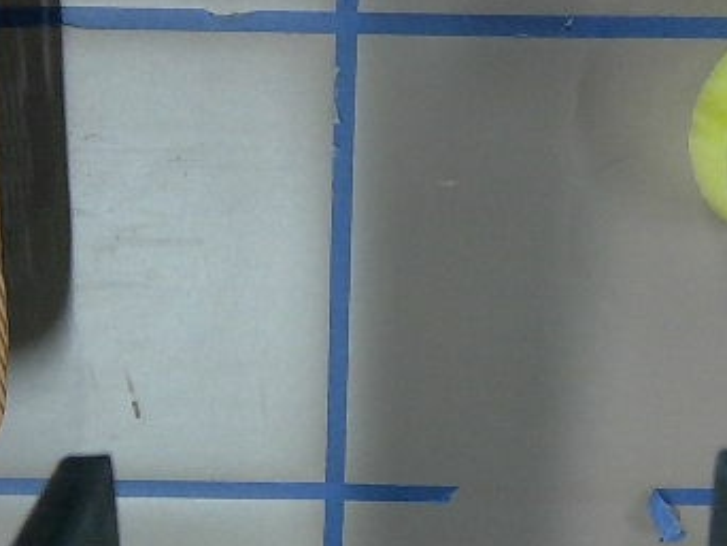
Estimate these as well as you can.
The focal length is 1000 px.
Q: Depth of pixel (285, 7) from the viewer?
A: 44.6 centimetres
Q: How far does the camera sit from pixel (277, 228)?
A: 47.7 centimetres
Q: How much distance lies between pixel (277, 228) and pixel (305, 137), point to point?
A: 4.6 centimetres
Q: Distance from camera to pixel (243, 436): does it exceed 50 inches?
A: no
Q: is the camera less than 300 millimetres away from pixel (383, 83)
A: no
